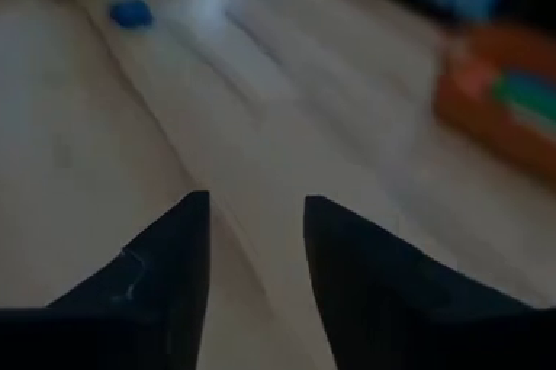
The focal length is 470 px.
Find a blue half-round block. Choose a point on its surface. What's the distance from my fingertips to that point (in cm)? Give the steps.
Where the fingertips would meet: pixel (264, 212), depth ~ 10.9 cm
Blue half-round block: pixel (131, 13), depth ~ 48.1 cm
Forward = object depth - fingertip depth = 48.1 - 10.9 = 37.2 cm
Right of the fingertips ~ -10.0 cm
Down from the fingertips ~ -13.9 cm
Total distance = sqrt(forward**2 + right**2 + down**2) = sqrt(37.2**2 + (-10.0)**2 + (-13.9)**2) = 41.0 cm
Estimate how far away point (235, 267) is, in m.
0.251
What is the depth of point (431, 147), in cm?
35.5
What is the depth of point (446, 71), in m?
0.369
